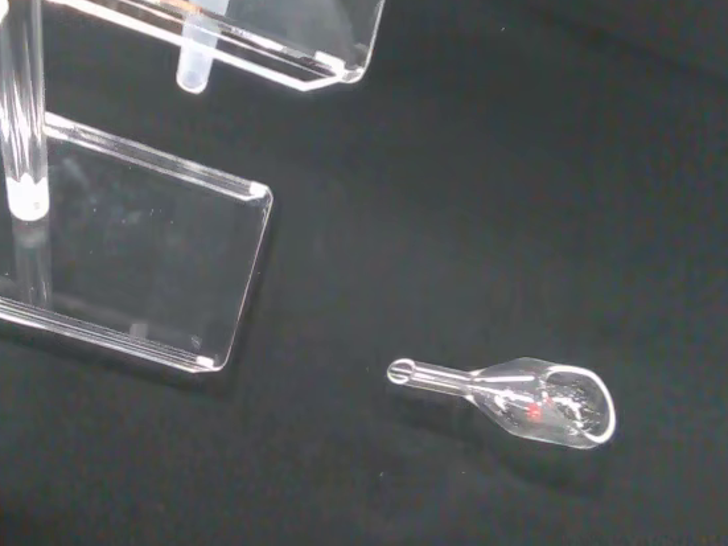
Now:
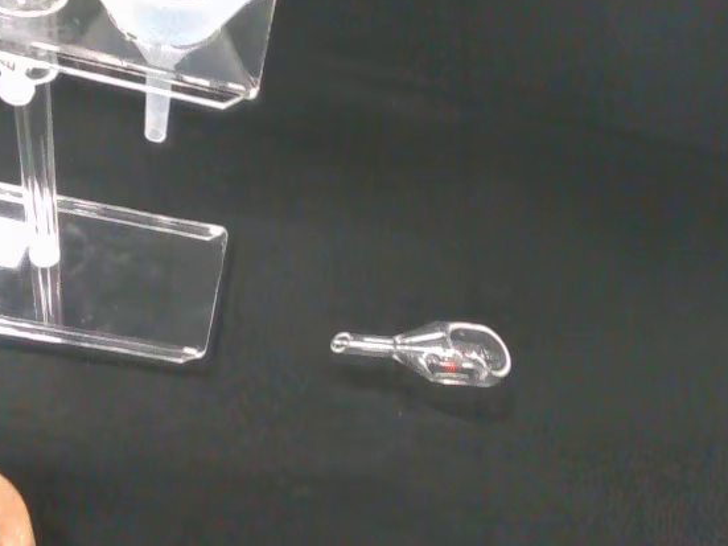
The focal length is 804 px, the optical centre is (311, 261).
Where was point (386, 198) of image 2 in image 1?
[478, 166]
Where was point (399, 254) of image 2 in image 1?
[486, 246]
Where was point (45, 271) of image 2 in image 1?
[28, 227]
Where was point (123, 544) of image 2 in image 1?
out of view
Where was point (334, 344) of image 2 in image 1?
[392, 371]
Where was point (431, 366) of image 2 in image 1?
[512, 415]
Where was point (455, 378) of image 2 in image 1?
[541, 435]
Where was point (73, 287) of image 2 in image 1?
[64, 251]
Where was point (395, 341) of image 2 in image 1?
[472, 379]
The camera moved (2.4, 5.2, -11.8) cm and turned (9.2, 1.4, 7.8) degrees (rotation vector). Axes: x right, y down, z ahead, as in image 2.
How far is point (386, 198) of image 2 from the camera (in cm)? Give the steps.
Same point in image 1: (478, 166)
Lens distortion: small
Without the rotation = (478, 166) rotated by (-9.2, -1.4, -7.8) degrees = (451, 275)
Disparity in y = 275 - 198 = 77 px
Pixels from centre = 275 - 261 = 14 px
Depth = (focal length * move down - pixels from centre * move ahead) / disparity = (804 * 5.2 - 14 * (-11.8)) / 77 = (4180.8 - (-165.2)) / 77 = 4346 / 77 = 56.4 cm
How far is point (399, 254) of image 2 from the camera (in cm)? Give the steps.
Same point in image 1: (486, 246)
Lens distortion: small
Without the rotation = (486, 246) rotated by (-9.2, -1.4, -7.8) degrees = (472, 353)
Disparity in y = 353 - 254 = 99 px
Pixels from centre = 353 - 261 = 92 px
Depth = (focal length * move down - pixels from centre * move ahead) / disparity = (804 * 5.2 - 92 * (-11.8)) / 99 = (4180.8 - (-1085.6)) / 99 = 5266.4 / 99 = 53.2 cm
